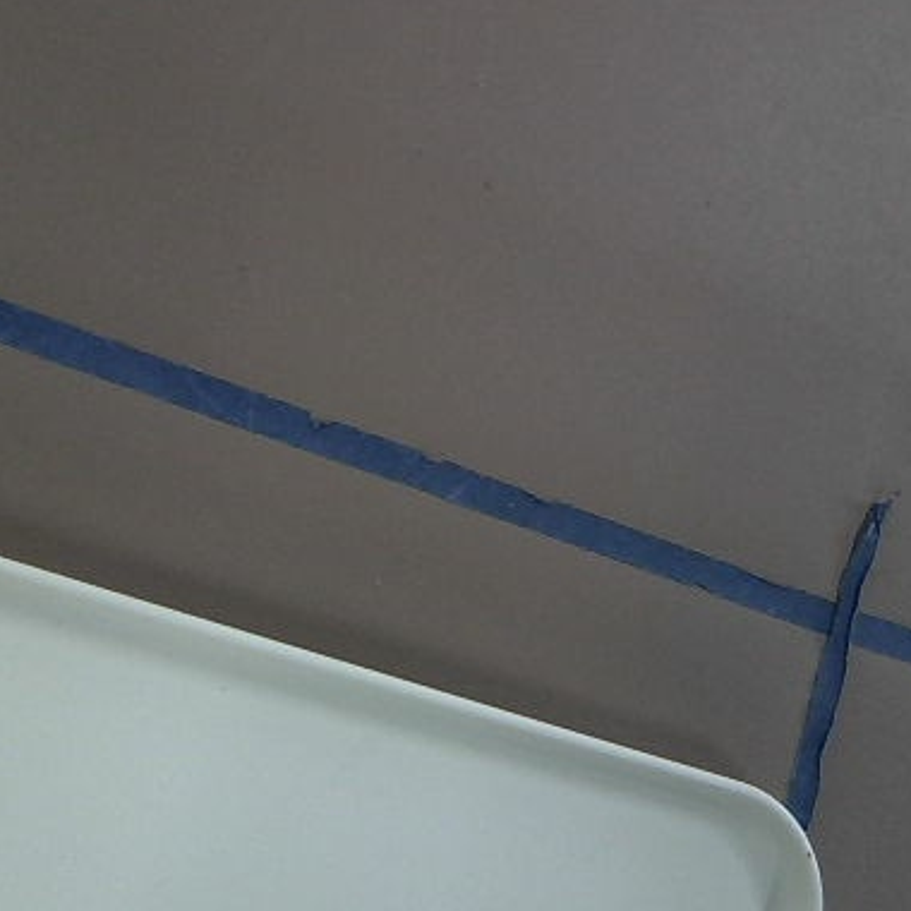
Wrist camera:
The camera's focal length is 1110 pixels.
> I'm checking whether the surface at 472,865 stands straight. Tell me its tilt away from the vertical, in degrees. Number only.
90
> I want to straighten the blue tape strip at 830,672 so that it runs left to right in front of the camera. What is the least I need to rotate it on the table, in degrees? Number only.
71
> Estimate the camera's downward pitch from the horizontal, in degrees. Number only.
74
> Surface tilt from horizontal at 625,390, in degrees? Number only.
0
